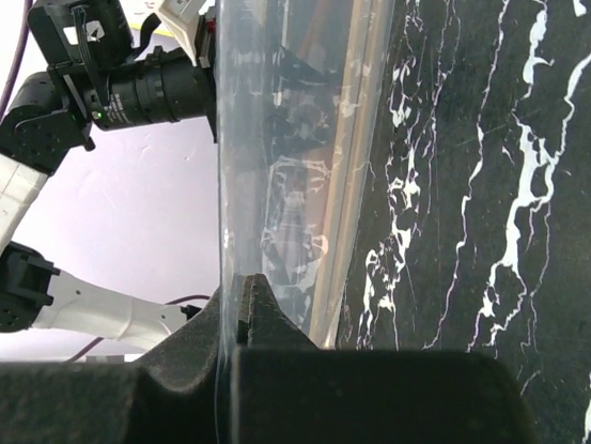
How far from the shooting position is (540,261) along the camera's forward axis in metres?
0.196

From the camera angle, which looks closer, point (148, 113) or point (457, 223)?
point (457, 223)

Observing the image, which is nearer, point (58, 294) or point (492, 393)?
point (492, 393)

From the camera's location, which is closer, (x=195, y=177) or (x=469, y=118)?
(x=469, y=118)

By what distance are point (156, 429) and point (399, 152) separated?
0.958 feet

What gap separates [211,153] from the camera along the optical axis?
910 millimetres

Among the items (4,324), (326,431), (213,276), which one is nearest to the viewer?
(326,431)

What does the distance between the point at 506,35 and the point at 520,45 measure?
0.042 feet

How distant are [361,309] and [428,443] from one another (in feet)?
1.142

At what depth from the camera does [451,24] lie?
259mm

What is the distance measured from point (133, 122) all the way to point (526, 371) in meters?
0.350

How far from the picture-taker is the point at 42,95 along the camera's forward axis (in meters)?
0.389

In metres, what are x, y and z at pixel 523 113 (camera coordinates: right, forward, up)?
(0.098, 0.206, 0.047)

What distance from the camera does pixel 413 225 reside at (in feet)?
0.974

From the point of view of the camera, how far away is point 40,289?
1.772 feet

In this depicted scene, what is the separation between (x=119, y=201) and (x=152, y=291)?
0.214 meters

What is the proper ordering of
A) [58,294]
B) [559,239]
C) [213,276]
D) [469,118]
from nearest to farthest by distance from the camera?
[559,239] < [469,118] < [58,294] < [213,276]

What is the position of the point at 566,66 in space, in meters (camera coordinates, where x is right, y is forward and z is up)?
(0.104, 0.184, 0.060)

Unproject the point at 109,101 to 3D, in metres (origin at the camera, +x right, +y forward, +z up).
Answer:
(-0.159, 0.386, 0.103)

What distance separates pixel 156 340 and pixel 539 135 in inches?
22.16

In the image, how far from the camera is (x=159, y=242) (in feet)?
3.132

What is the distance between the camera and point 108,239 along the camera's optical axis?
92.6cm

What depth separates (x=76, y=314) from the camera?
56.8 centimetres
